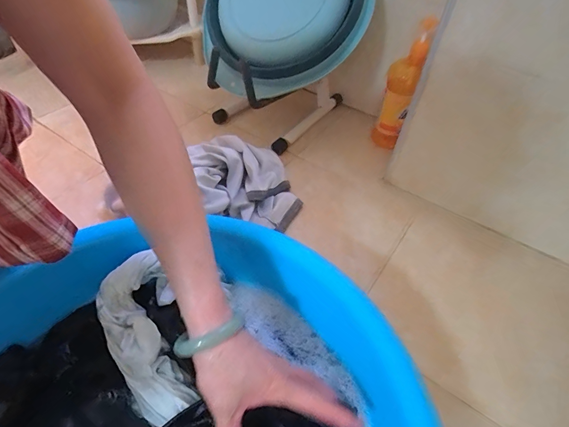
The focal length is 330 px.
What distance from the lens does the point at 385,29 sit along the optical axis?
29.18 inches

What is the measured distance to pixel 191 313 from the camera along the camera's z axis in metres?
0.294

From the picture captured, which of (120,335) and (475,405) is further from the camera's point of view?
(475,405)

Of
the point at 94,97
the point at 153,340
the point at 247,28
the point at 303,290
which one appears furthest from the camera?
the point at 247,28

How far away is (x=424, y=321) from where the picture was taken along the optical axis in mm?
537

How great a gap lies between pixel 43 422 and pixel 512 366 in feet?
1.950

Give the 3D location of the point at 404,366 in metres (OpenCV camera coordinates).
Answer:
(0.112, 0.143, 0.310)

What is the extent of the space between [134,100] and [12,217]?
0.124 meters

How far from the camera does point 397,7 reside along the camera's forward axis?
2.546 feet

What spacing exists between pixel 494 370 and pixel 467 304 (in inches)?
4.09

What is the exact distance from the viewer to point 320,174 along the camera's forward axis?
2.429ft

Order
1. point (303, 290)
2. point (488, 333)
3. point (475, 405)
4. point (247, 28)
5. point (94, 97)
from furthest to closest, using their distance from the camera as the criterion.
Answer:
point (247, 28) > point (488, 333) > point (475, 405) > point (303, 290) > point (94, 97)

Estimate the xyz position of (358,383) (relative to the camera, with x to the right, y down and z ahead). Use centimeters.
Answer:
(7.9, 18.2, 35.4)

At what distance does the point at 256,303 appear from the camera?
428 mm

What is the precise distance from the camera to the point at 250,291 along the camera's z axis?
17.14 inches

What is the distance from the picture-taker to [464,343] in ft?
1.662

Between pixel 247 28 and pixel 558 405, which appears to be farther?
pixel 247 28

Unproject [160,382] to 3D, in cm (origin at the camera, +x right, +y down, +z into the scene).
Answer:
(-12.9, 17.5, 34.3)

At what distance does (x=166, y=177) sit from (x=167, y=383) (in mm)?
216

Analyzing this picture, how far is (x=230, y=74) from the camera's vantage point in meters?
0.709

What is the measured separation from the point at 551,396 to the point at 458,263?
0.745 feet

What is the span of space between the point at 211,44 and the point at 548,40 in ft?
2.010

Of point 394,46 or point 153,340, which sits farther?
point 394,46
